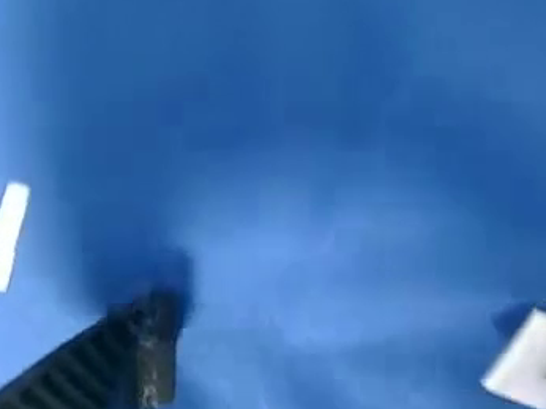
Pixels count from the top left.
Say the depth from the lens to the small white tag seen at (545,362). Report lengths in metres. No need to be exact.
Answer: 0.14 metres
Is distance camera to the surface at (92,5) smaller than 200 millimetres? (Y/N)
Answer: Y
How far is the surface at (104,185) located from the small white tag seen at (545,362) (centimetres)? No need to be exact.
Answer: 9 centimetres
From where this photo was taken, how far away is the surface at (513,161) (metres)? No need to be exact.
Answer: 0.13 metres
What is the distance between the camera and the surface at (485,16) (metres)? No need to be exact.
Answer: 0.11 metres
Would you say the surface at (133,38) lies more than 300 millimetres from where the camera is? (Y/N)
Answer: N
